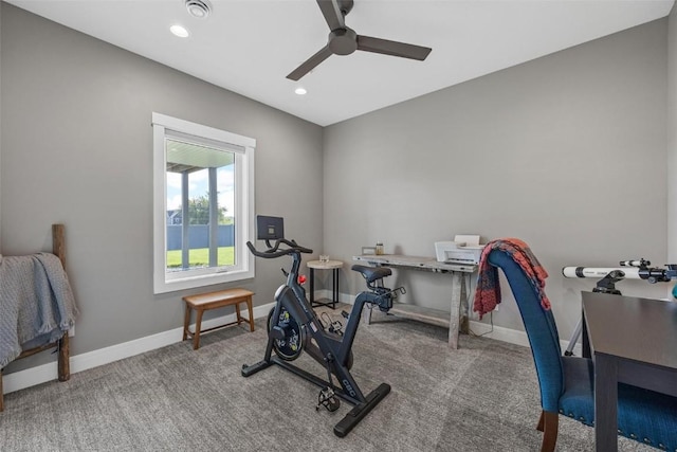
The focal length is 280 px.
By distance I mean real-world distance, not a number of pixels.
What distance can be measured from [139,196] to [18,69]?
1172mm

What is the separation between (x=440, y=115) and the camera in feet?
11.3

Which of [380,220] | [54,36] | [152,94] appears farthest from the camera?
[380,220]

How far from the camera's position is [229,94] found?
3424 mm

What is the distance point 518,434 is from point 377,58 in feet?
10.3

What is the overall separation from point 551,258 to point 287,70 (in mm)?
3265

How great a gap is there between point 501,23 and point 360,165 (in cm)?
231

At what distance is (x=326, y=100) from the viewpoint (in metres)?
3.71

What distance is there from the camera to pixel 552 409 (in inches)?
48.6

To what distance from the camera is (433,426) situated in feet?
5.60

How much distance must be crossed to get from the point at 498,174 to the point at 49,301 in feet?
13.5

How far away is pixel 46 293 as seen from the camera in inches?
81.1

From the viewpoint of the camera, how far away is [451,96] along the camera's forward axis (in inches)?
132

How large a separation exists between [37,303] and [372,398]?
251 cm

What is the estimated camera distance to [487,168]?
3.11 metres

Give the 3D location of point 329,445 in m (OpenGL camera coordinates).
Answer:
(-0.05, -1.21, -1.56)

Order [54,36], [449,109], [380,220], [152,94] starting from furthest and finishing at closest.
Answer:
[380,220] > [449,109] > [152,94] > [54,36]

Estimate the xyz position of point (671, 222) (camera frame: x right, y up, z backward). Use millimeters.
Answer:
(2581, 25, -2193)

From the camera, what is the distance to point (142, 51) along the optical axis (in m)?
2.65

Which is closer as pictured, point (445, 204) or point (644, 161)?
point (644, 161)

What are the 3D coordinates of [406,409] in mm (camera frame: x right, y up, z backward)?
(449, -1205, -1861)

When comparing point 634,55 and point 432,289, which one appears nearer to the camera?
point 634,55

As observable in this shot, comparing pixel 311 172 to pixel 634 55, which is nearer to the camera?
pixel 634 55
